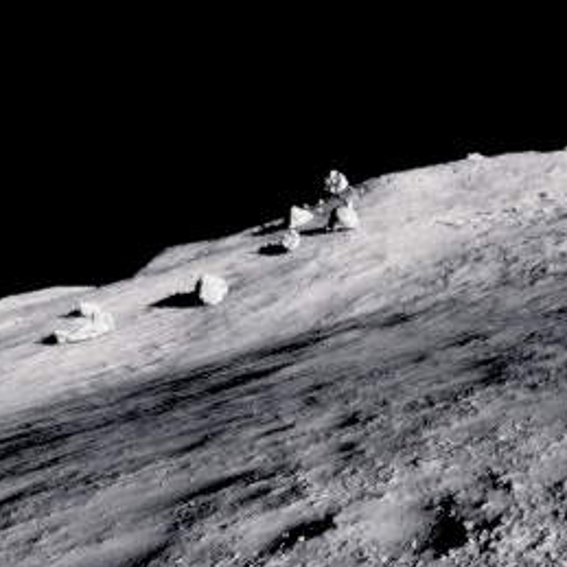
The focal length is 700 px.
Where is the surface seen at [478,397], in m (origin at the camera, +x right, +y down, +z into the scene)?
(2.31, 1.37, 8.13)

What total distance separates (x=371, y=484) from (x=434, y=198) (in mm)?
70298

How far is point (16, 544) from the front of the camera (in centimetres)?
596

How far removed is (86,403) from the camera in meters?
23.3

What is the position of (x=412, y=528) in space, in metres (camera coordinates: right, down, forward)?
(0.85, 1.62, 4.43)

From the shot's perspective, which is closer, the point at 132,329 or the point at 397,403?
the point at 397,403

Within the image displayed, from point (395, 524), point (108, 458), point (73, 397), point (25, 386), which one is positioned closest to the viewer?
point (395, 524)

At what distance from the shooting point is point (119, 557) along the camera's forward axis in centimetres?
502

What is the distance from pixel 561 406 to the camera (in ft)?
22.2

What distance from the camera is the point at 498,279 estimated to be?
3520 centimetres

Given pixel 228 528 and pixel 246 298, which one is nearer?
pixel 228 528

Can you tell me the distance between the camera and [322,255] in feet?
184

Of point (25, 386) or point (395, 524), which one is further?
point (25, 386)

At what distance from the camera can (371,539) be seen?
4.38m

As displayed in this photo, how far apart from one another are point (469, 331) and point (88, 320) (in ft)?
109

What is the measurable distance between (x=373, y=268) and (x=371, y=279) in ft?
10.7

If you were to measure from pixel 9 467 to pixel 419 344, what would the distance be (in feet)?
30.7

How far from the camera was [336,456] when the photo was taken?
6.69 metres

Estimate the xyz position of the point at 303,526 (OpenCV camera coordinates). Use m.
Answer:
(0.15, 1.76, 4.87)

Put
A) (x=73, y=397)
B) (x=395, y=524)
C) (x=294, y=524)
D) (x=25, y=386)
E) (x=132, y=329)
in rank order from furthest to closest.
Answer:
(x=132, y=329) → (x=25, y=386) → (x=73, y=397) → (x=294, y=524) → (x=395, y=524)

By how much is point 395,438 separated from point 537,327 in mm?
8402

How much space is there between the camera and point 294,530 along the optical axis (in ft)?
15.8

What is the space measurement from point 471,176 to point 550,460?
257 feet
